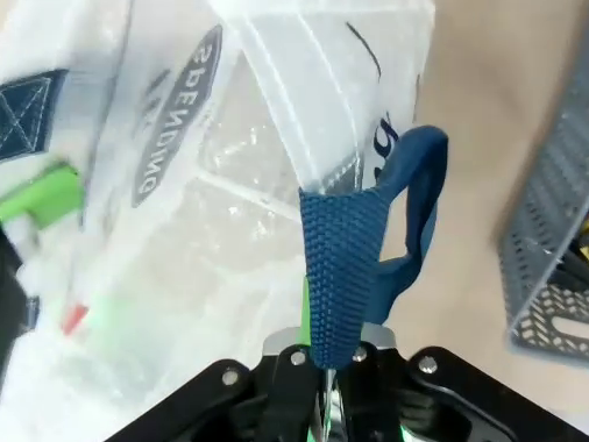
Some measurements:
Estimate the real-world distance between the surface at (18, 321) and the surface at (305, 403). (Unit: millimeters) Leave out the unit.
Answer: 91
Please tell me the depth of the surface at (431, 79) as seen from the camera. (Unit: millimeters) Leave out the unit.
Answer: 335
Of the surface at (416, 349) and the surface at (355, 284), which has the smaller depth?
Answer: surface at (355, 284)
Hey, which is nearer the camera, the surface at (305, 403) or the surface at (465, 218)?
Answer: surface at (305, 403)
The surface at (416, 349) and the surface at (506, 192): distance in millimeters? Leave out the unit.
Answer: 236
Give me the depth of the surface at (506, 192). (Unit: millimeters) Leave out the unit.
Answer: 371
How much distance separates the camera from the surface at (18, 321) in millimeters? Leave out the unit.
Answer: 109
How far apart are the surface at (355, 284) and the surface at (431, 79) in real space, point to point in millimeters? Leave out the unit.
Answer: 290
